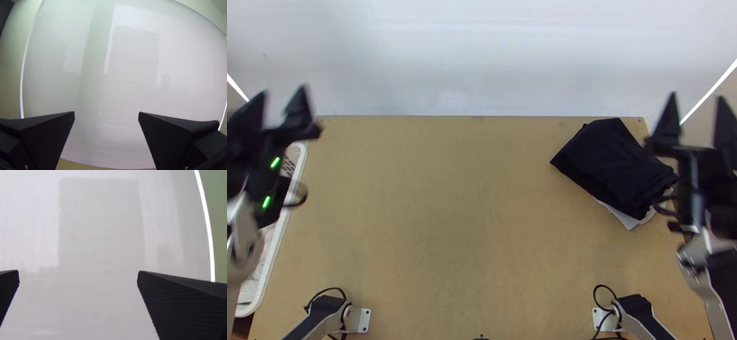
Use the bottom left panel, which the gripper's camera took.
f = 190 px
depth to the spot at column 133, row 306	64 centimetres
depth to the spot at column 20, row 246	57 centimetres
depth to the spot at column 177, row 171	74 centimetres
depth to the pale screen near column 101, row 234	64 centimetres
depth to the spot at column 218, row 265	74 centimetres
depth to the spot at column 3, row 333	53 centimetres
